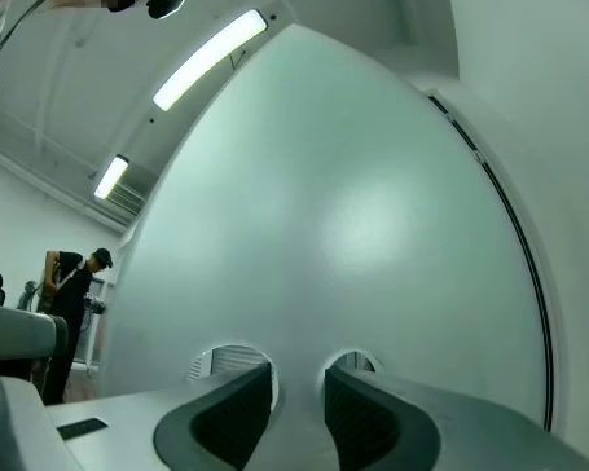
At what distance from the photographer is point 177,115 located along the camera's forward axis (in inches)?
95.77

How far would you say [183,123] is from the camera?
2539mm

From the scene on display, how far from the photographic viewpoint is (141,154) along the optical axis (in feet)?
9.224

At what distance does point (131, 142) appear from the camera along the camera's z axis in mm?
2579

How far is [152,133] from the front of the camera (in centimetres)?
256.6

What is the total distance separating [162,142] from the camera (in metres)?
2.735

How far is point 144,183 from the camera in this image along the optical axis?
10.730ft

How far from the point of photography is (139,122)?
7.717 ft

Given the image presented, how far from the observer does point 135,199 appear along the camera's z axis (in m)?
3.142
